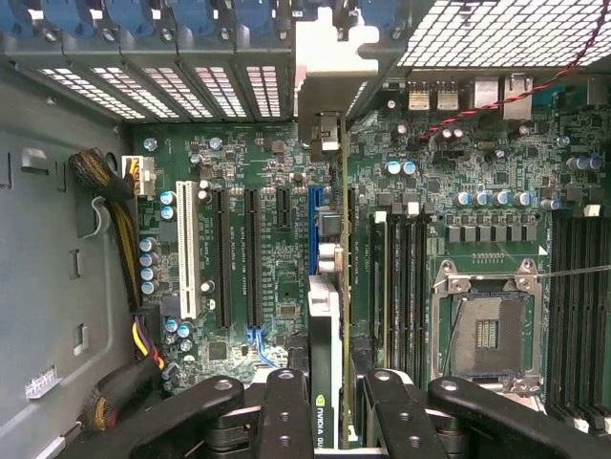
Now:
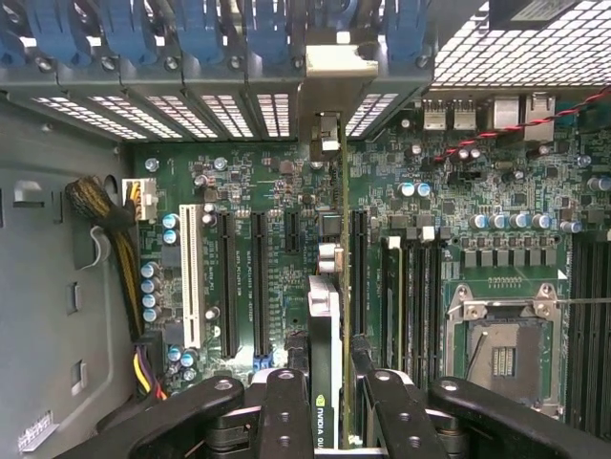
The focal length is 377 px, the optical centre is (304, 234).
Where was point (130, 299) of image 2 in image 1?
[129, 272]
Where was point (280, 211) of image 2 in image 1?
[272, 189]
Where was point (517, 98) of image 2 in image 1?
[497, 78]
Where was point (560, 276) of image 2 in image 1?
[541, 252]
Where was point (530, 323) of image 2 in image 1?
[512, 297]
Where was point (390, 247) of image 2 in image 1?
[377, 221]
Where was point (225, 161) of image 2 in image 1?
[220, 141]
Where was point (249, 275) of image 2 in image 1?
[243, 250]
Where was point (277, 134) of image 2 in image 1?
[269, 114]
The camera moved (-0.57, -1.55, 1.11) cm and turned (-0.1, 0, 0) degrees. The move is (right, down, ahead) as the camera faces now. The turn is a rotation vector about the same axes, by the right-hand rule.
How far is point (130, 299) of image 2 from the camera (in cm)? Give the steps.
Match in image 1: (129, 272)
Lens distortion: small
With the camera's turn undone = (129, 272) rotated by (0.1, 0, 0) degrees = (129, 271)
Shift in y = 271 - 299 = -28 px
Pixels from centre = 271 - 234 = 37 px
Depth = (focal length * move down - pixels from centre * move ahead) / shift = (377 * (-1.55) - 37 * 1.11) / (-28) = (-584.35 - 41.07) / (-28) = -625.42 / (-28) = 22.3 cm
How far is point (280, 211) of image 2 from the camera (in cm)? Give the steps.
Match in image 1: (272, 189)
Lens distortion: small
With the camera's turn undone = (272, 189) rotated by (0.1, 0, 0) degrees = (272, 188)
Shift in y = 188 - 211 = -23 px
Pixels from centre = 188 - 234 = -46 px
Depth = (focal length * move down - pixels from centre * move ahead) / shift = (377 * (-1.55) - (-46) * 1.11) / (-23) = (-584.35 - (-51.06)) / (-23) = -533.29 / (-23) = 23.2 cm
